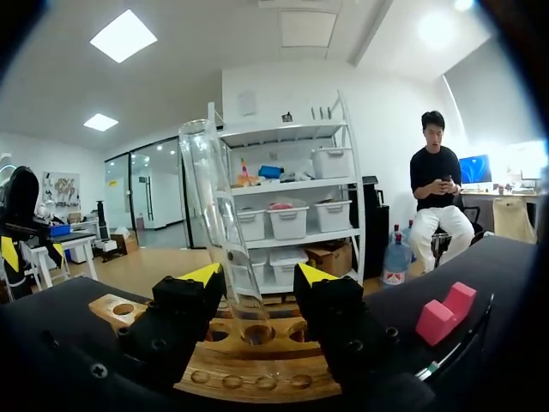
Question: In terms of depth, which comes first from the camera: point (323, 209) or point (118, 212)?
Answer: Point (323, 209)

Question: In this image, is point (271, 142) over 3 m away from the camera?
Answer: Nope

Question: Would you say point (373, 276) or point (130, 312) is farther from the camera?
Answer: Point (373, 276)

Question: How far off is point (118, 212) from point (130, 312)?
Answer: 4.89 m

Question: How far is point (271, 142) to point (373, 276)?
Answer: 1.72 m

